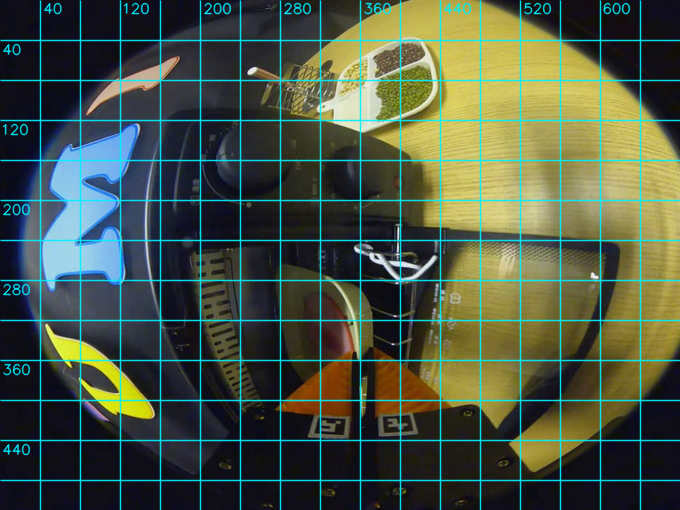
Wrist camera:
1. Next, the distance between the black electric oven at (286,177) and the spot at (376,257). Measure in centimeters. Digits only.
7.6
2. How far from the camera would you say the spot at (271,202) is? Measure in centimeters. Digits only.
10.4
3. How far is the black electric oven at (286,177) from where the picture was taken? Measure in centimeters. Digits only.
10.4
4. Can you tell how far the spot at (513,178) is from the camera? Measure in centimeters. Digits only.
11.5
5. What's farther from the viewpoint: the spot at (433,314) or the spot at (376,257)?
spot at (433,314)
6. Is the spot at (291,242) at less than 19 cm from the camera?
Yes
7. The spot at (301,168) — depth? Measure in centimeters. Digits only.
11.1
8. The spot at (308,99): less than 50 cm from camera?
Yes
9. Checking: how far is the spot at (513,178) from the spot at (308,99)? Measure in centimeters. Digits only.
30.3
